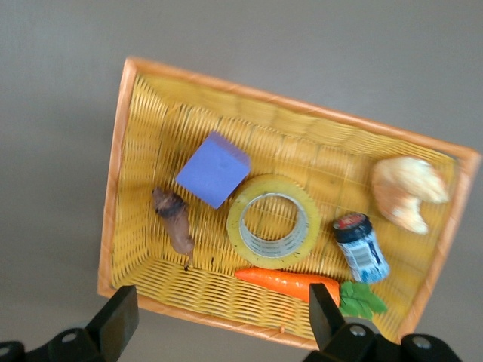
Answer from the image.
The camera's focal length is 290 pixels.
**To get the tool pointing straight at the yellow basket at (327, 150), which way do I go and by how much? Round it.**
right by 12 cm, up by 8 cm

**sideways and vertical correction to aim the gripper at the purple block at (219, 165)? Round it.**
left by 1 cm, up by 6 cm

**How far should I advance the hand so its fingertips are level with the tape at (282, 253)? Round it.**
20 cm

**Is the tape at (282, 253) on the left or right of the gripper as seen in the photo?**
right

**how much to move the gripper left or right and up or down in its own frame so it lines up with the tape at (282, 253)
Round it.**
right by 6 cm, down by 5 cm

